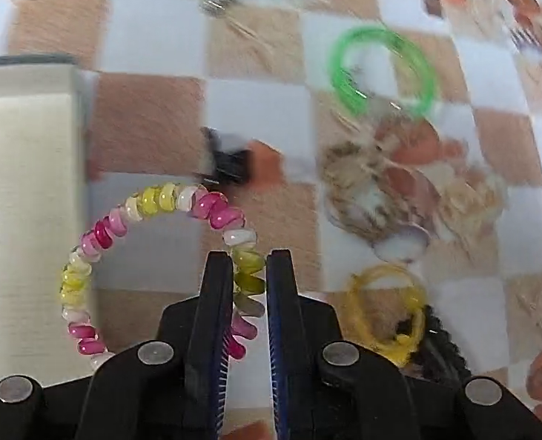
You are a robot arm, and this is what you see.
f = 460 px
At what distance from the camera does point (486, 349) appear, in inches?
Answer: ~10.8 inches
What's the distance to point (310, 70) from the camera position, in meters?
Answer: ~0.292 meters
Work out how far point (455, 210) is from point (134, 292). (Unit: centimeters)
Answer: ~21.0 centimeters
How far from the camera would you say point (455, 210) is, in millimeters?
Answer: ~293 millimeters
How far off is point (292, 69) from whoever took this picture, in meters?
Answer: ~0.289 meters
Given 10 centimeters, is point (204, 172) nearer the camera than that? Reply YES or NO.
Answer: NO
